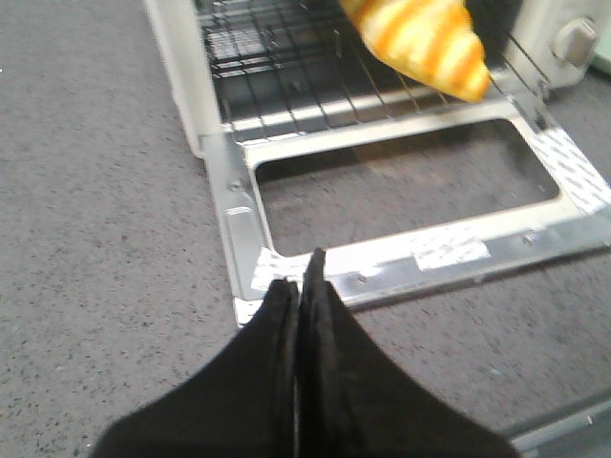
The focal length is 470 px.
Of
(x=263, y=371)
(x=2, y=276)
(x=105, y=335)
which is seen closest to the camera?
(x=263, y=371)

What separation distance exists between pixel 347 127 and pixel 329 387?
0.32m

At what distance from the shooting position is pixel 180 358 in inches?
12.03

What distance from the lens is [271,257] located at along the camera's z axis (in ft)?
1.01

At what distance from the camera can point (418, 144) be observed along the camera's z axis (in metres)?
0.43

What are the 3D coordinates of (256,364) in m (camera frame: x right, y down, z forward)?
(-0.008, 0.026, 0.078)

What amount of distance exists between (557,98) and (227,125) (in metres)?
0.32

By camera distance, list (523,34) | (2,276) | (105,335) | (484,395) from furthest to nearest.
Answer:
(523,34)
(2,276)
(105,335)
(484,395)

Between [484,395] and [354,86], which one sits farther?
[354,86]

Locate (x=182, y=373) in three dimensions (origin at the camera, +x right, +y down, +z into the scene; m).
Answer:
(-0.079, 0.105, 0.300)

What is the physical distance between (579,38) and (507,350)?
25.3 centimetres

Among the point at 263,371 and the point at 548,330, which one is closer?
the point at 263,371

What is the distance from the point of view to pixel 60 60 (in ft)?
1.66

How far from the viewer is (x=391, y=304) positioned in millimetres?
330

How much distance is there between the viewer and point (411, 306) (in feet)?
1.08

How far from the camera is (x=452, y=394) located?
0.958ft

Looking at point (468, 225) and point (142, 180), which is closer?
point (468, 225)

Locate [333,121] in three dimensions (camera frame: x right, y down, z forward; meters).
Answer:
(0.022, -0.071, 0.384)

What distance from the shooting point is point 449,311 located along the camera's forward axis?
1.074 feet

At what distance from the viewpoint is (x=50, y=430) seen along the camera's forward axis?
279mm

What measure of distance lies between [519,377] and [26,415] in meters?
0.30

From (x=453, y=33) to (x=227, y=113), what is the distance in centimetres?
18.3

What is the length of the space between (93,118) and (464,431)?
0.46 metres
